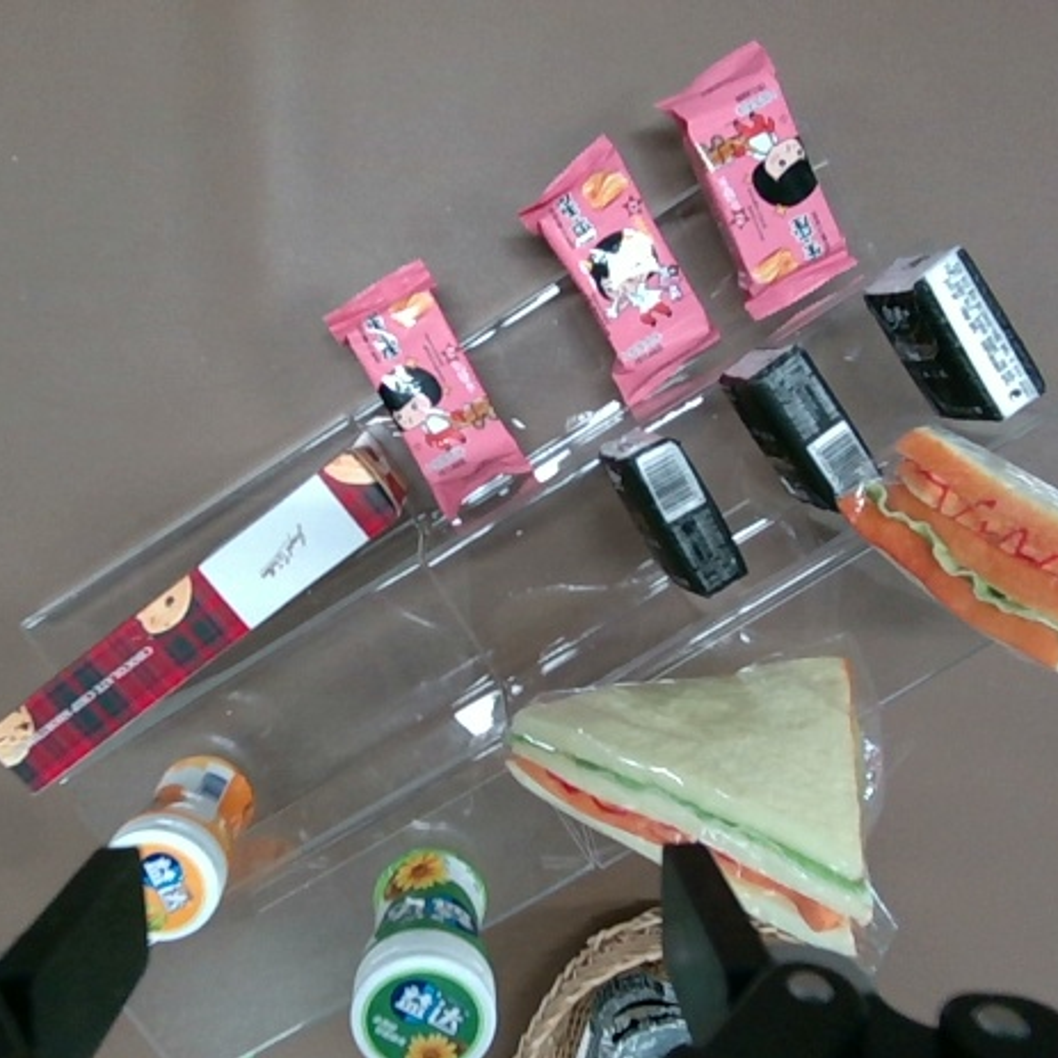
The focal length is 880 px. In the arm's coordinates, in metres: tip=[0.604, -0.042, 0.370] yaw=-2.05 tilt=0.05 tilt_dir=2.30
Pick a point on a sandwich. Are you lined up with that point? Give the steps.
Sandwich: pixel (1034, 570)
Going straight down, the gripper lands at: (463, 533)
Gap right in the picture ≈ 0.197 m
Gap up in the picture ≈ 0.017 m (measured in the arm's xy plane; from this camera angle, the point appears below the landing spot)
Picture right, in the arm's axes = (cos(yaw), sin(yaw)) = (cos(-2.05), sin(-2.05)) = (-0.461, -0.887)
Picture up, in the arm's axes = (-sin(yaw), cos(yaw)) = (0.887, -0.461)
Move = gap right * picture right + gap up * picture up = 0.197 * (-0.461, -0.887) + 0.017 * (0.887, -0.461) = (-0.076, -0.183) m
Target = tip + move = (0.604, -0.042) + (-0.076, -0.183) = (0.528, -0.225) m
Distance to move = sqrt((-0.076)^2 + (-0.183)^2) = 0.198 m
Lined up (within 0.02 m)? 0.198 >= 0.02, so no
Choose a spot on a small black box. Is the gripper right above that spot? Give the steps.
Small black box: pixel (672, 508)
Going straight down, the gripper lands at: (463, 533)
Gap right in the picture ≈ 0.094 m
Gap up in the picture ≈ 0.029 m
Picture right, in the arm's axes = (cos(yaw), sin(yaw)) = (cos(-2.05), sin(-2.05)) = (-0.461, -0.887)
Picture up, in the arm's axes = (-sin(yaw), cos(yaw)) = (0.887, -0.461)
Move = gap right * picture right + gap up * picture up = 0.094 * (-0.461, -0.887) + 0.029 * (0.887, -0.461) = (-0.018, -0.097) m
Target = tip + move = (0.604, -0.042) + (-0.018, -0.097) = (0.586, -0.139) m
Distance to move = sqrt((-0.018)^2 + (-0.097)^2) = 0.099 m
Lined up (within 0.02 m)? 0.099 >= 0.02, so no
